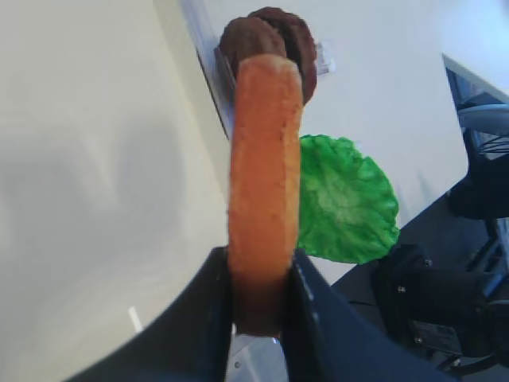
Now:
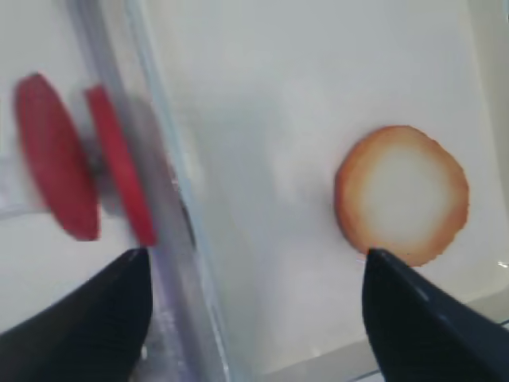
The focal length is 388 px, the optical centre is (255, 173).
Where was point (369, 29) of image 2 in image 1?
[77, 53]
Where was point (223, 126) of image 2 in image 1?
out of view
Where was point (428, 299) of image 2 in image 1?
on the gripper
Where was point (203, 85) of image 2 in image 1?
out of view
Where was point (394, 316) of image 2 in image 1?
on the gripper
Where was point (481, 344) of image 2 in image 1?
on the gripper
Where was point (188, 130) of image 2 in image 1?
out of view
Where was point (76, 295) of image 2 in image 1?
on the gripper
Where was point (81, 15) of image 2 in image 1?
out of view
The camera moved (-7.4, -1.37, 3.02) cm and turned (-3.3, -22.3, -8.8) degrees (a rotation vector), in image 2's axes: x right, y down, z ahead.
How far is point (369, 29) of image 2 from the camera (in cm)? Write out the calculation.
In image 1: (77, 53)
Lens distortion: small
Without the rotation = (77, 53) rotated by (3.3, 22.3, 8.8) degrees = (257, 26)
Parallax in x = 257 - 369 = -112 px
Pixels from centre = 257 - 255 = 2 px
Depth = (focal length · move right - pixels from centre · move ahead) / parallax = (388 · (-7.4) - 2 · 3.02) / (-112) = (-2871.2 - 6.04) / (-112) = -2877.24 / (-112) = 25.7 cm
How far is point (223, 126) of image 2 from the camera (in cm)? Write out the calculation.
In image 1: out of view, so can't triangulate
Depth ≈ 24.7 cm
